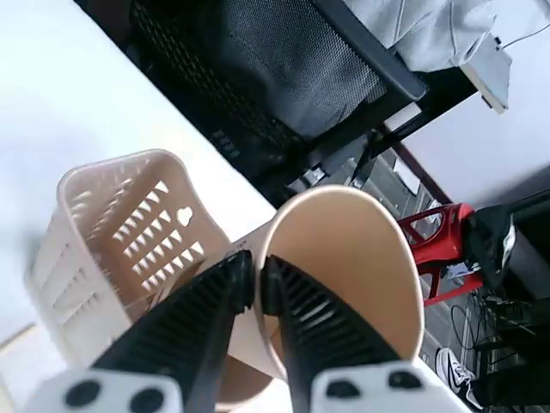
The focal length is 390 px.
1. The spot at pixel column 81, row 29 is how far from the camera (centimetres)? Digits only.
42.4
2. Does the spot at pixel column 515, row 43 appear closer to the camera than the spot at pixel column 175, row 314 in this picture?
No
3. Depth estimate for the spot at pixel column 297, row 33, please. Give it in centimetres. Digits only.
54.8
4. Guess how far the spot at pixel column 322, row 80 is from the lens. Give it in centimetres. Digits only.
57.7
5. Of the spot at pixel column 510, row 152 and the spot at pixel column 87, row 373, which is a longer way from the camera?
spot at pixel column 510, row 152
